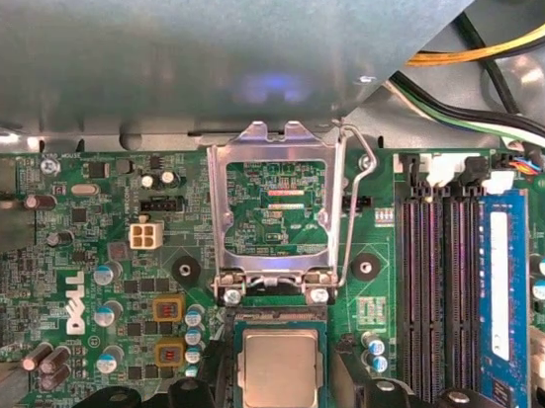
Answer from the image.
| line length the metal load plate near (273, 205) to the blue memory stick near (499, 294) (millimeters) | 91 |
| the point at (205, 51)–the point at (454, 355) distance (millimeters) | 152 |
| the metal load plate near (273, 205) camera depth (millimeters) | 163 |
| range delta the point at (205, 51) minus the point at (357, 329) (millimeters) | -89 |
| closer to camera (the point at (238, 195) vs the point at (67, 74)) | point at (67, 74) |
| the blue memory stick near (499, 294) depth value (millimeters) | 148 |
